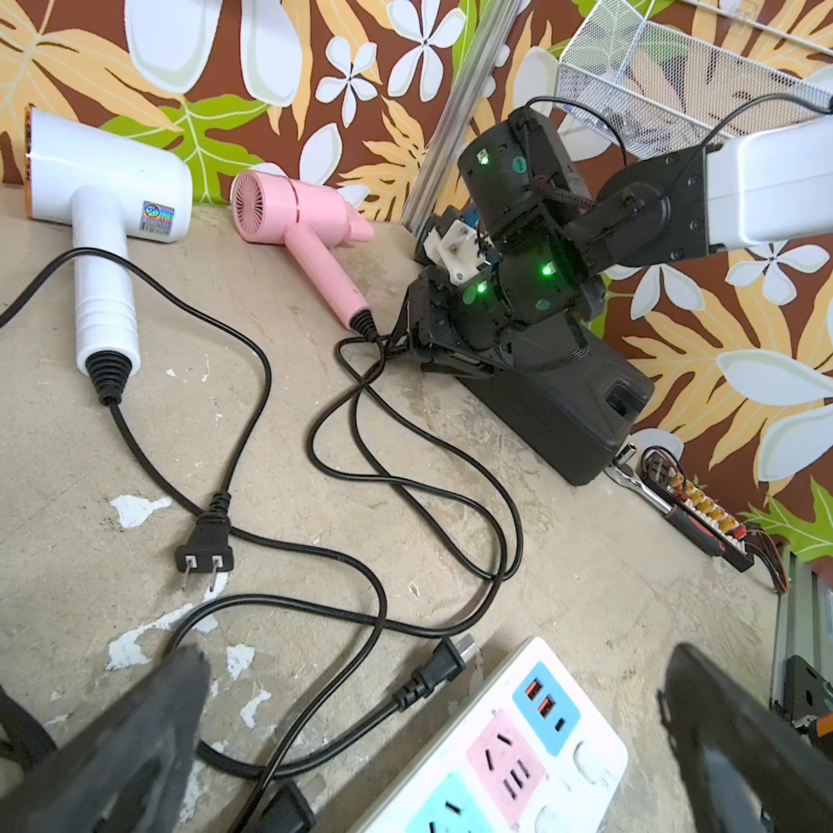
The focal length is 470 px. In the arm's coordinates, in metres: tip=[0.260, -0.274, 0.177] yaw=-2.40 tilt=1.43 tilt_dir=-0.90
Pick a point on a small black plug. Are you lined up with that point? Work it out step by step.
Small black plug: at (207, 553)
Going straight down, the gripper lands: below the image
Offset right in the image ≈ -0.065 m
Offset up in the image ≈ 0.110 m
Image right, in the arm's axes = (cos(yaw), sin(yaw)) = (cos(-2.40), sin(-2.40)) = (-0.737, -0.675)
Image up, in the arm's axes = (-sin(yaw), cos(yaw)) = (0.675, -0.737)
Move = offset right × image right + offset up × image up = -0.065 × (-0.737, -0.675) + 0.110 × (0.675, -0.737) = (0.122, -0.037) m
Target = tip + move = (0.260, -0.274) + (0.122, -0.037) = (0.382, -0.311) m
Length of the move = √(0.122² + (-0.037)²) = 0.127 m
Lined up (within 0.02 m)? 0.127 ≥ 0.02, so no
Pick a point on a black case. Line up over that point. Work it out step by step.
Black case: at (573, 409)
Going straight down, the gripper lands: below the image
Offset right in the image ≈ 0.191 m
Offset up in the image ≈ 0.323 m
Image right, in the arm's axes = (cos(yaw), sin(yaw)) = (cos(-2.40), sin(-2.40)) = (-0.737, -0.675)
Image up, in the arm's axes = (-sin(yaw), cos(yaw)) = (0.675, -0.737)
Move = offset right × image right + offset up × image up = 0.191 × (-0.737, -0.675) + 0.323 × (0.675, -0.737) = (0.077, -0.367) m
Target = tip + move = (0.260, -0.274) + (0.077, -0.367) = (0.337, -0.641) m
Length of the move = √(0.077² + (-0.367)²) = 0.375 m
Lined up before the move (within 0.02 m)? 0.375 ≥ 0.02, so no
